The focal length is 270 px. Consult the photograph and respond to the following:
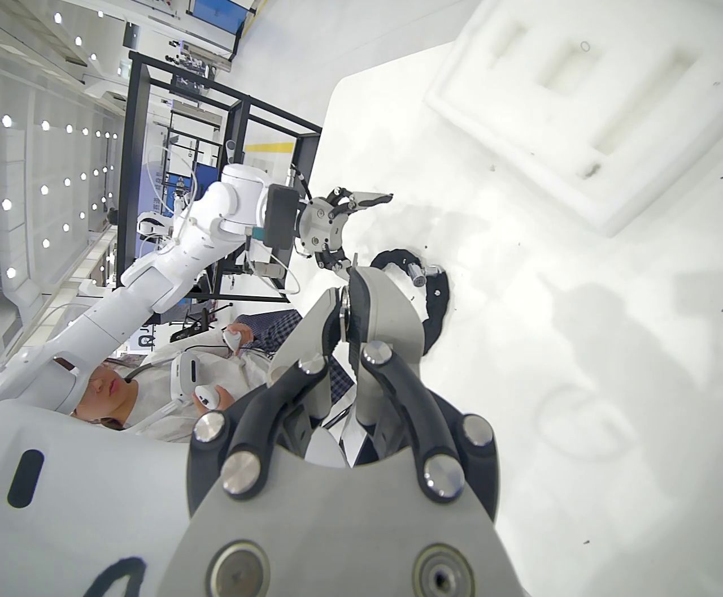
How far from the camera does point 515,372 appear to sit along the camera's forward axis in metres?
0.304

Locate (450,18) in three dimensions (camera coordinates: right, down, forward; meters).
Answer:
(0.449, -1.233, 1.135)

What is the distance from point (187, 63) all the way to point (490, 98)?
5823 millimetres

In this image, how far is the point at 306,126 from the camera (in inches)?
40.59

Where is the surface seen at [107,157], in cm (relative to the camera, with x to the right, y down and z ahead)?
(-452.9, -242.6, 470.2)

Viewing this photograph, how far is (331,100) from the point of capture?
0.694 meters

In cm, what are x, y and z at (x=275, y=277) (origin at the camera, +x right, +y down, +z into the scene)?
(-39.8, -5.5, 139.8)

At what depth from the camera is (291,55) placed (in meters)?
2.682

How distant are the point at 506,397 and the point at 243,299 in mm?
1137

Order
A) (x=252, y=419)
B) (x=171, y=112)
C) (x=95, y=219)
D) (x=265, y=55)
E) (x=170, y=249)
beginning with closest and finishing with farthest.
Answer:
(x=252, y=419) → (x=170, y=249) → (x=265, y=55) → (x=171, y=112) → (x=95, y=219)

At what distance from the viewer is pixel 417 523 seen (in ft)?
0.166

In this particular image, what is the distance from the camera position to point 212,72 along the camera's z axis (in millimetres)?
4276

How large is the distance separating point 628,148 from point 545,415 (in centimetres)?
26.5

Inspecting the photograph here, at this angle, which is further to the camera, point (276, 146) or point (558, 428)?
point (276, 146)

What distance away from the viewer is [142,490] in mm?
328

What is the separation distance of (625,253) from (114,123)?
277.06 inches

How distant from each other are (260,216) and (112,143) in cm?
654.0

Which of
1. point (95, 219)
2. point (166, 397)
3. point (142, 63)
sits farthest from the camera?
point (95, 219)

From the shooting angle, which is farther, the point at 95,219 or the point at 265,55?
the point at 95,219

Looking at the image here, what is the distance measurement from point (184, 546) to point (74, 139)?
651.1 cm

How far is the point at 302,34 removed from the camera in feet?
8.236

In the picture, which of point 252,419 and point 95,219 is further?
point 95,219

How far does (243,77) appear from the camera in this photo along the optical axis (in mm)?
3897
